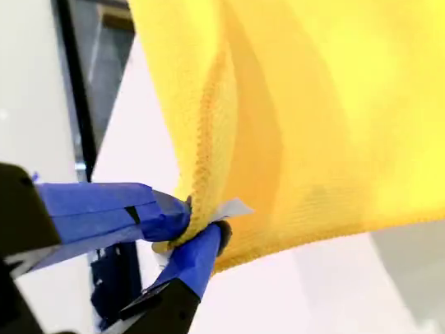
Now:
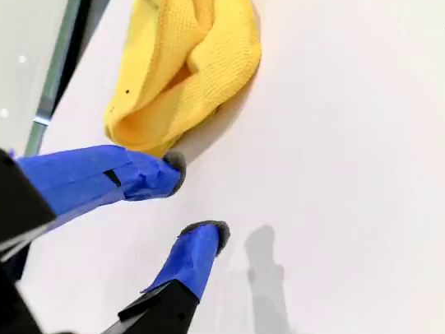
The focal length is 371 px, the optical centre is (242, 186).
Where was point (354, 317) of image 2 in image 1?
out of view
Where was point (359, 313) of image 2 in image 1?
out of view
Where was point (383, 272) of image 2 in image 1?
out of view
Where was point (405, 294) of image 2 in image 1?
out of view
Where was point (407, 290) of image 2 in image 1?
out of view
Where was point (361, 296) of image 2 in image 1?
out of view
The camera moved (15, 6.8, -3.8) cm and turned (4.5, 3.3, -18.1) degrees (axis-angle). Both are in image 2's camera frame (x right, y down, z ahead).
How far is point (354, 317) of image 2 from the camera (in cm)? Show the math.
Match in image 1: out of view, so can't triangulate
Depth: about 13.0 cm
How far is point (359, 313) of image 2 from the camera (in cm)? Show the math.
Match in image 1: out of view, so can't triangulate
Depth: about 12.9 cm
